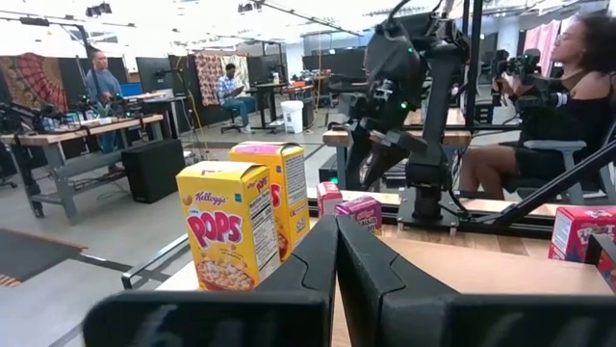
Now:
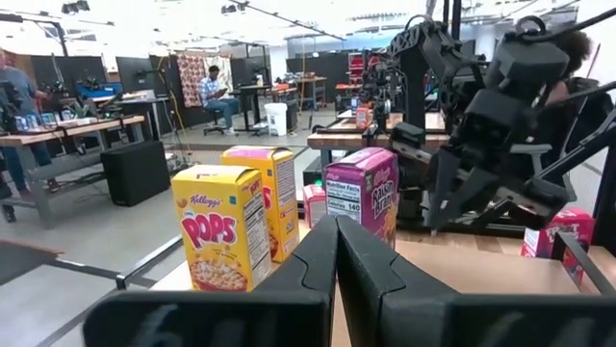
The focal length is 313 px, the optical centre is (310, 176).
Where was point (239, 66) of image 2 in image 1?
[255, 65]
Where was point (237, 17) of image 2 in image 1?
[253, 16]
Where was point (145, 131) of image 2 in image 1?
[164, 130]
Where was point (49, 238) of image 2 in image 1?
[74, 234]
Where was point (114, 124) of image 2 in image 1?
[134, 123]
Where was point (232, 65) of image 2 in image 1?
[248, 63]
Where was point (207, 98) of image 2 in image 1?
[224, 97]
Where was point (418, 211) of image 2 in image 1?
[436, 210]
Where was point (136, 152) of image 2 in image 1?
[154, 150]
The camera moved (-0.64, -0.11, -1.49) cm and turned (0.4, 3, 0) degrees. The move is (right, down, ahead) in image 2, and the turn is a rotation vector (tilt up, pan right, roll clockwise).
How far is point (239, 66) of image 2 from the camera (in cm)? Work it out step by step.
Same point in image 1: (255, 65)
Lens distortion: small
Without the rotation = (255, 65) rotated by (-0.4, -3, 0) degrees = (238, 66)
Disparity in x = 238 - 239 = -1 px, too small to triangulate
Depth ≈ 536.4 cm
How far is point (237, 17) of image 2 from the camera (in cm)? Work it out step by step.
Same point in image 1: (253, 16)
Lens distortion: small
Without the rotation = (253, 16) rotated by (-0.4, -3, 0) degrees = (236, 17)
Disparity in x = 236 - 237 = -1 px, too small to triangulate
Depth ≈ 512.8 cm
